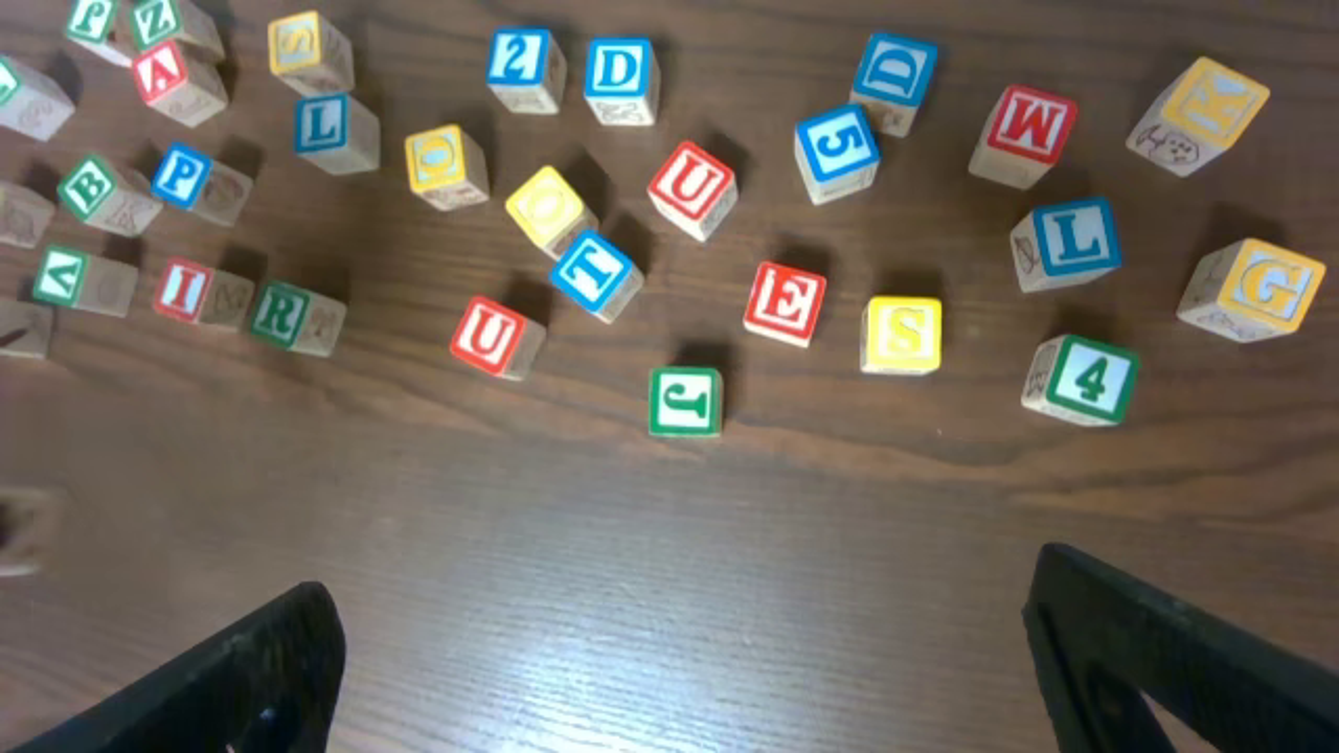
Q1. Robot gripper fingers open to 64mm: is the green-faced cube located at (685,388) too wide to fit between them? (yes/no)
A1. no

Q2. Is the yellow cube located at (904,321) more than 60mm wide from edge to edge? (yes/no)
A2. no

Q3. To get the green-faced cube located at (685,388) over to the yellow cube located at (904,321), would it have to go right or left in the image?
A3. right

Q4. What is the camera-frame offset (left/right, up/down, forward/back) of the green-faced cube located at (685,388) relative to the red-faced cube located at (787,289)? Give it in mm.
A4. 45 left, 43 down, 4 forward

Q5. The gripper's maximum opening is 42mm. Is the red-faced cube located at (787,289) too wide to go between the fingers? (yes/no)
A5. no

